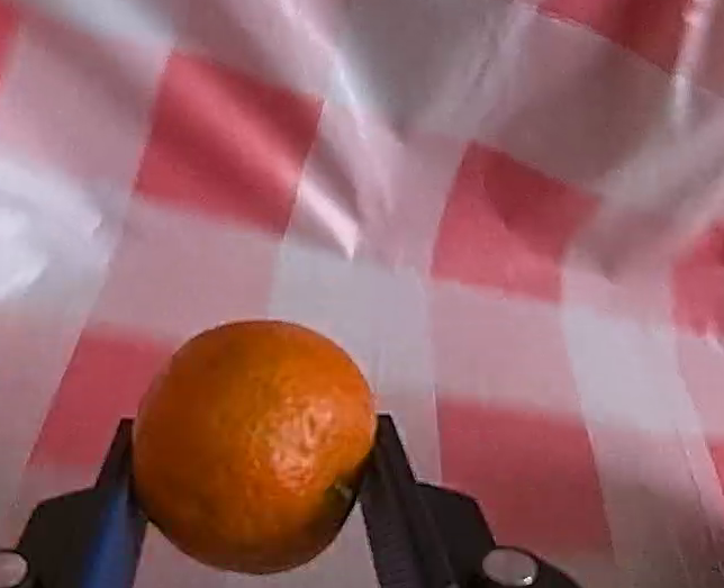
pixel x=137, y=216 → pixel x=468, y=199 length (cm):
12.3
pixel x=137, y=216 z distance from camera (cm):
23.4
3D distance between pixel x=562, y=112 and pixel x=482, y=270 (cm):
7.0
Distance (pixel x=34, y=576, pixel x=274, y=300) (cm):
16.6
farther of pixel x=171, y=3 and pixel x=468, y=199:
pixel x=468, y=199
